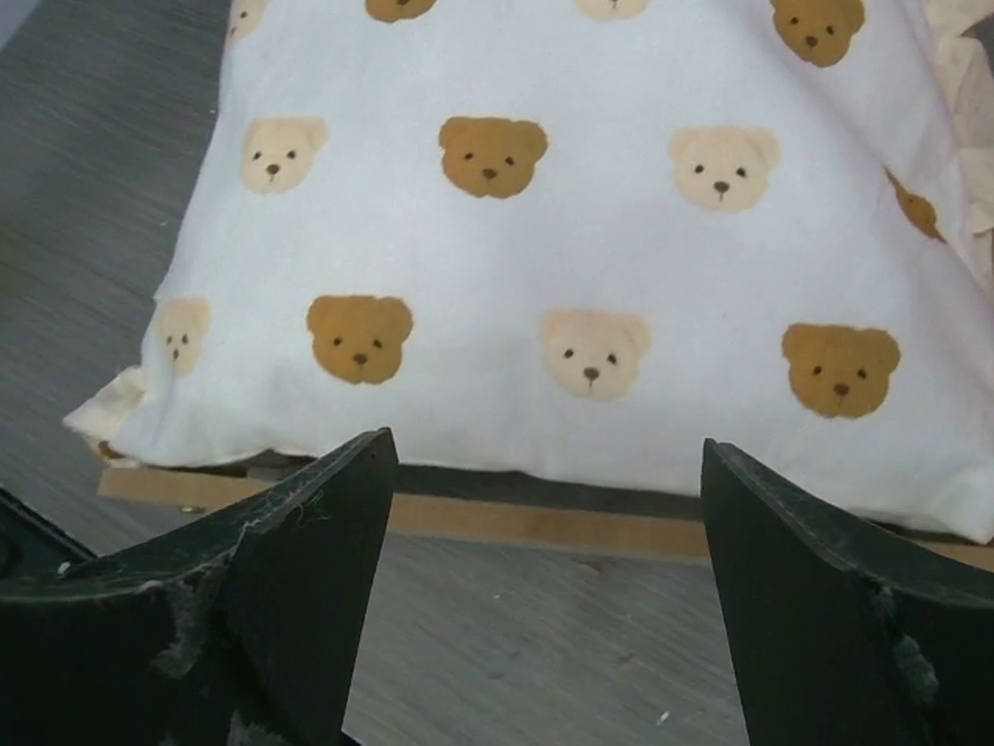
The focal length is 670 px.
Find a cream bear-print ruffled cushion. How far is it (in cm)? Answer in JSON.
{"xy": [575, 244], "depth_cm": 24.0}
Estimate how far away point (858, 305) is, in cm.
22.9
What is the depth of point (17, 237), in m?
0.528
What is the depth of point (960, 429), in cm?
22.0
